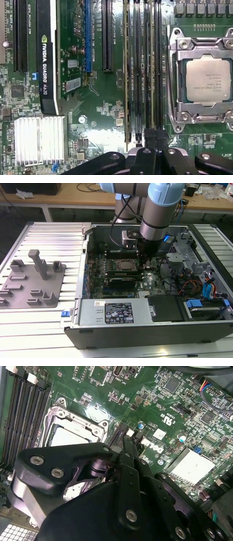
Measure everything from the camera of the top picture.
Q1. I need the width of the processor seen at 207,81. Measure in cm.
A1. 4.4 cm.

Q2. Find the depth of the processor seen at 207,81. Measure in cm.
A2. 18.7 cm.

